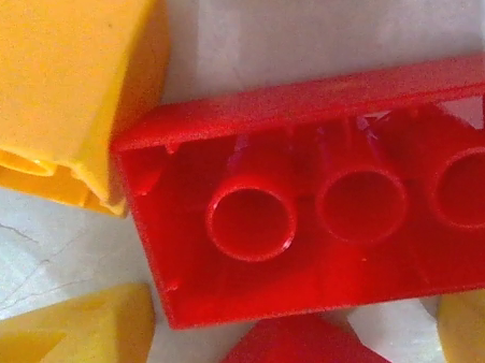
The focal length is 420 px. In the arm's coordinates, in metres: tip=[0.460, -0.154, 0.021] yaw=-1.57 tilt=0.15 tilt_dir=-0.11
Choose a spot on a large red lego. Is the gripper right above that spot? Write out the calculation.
Large red lego: at (362, 198)
Going straight down, the gripper lands at: (295, 304)
Error right in the image ≈ 0.009 m
Error up in the image ≈ 0.036 m
Image right, in the arm's axes = (cos(yaw), sin(yaw)) = (cos(-1.57), sin(-1.57)) = (0.001, -1.000)
Image up, in the arm's axes = (-sin(yaw), cos(yaw)) = (1.000, 0.001)
Move = error right · image right + error up · image up = 0.009 · (0.001, -1.000) + 0.036 · (1.000, 0.001) = (0.036, -0.009) m
Target = tip + move = (0.460, -0.154) + (0.036, -0.009) = (0.496, -0.163) m
Length of the move = √(0.036² + (-0.009)²) = 0.037 m
Lined up (within 0.02 m)? 0.037 ≥ 0.02, so no
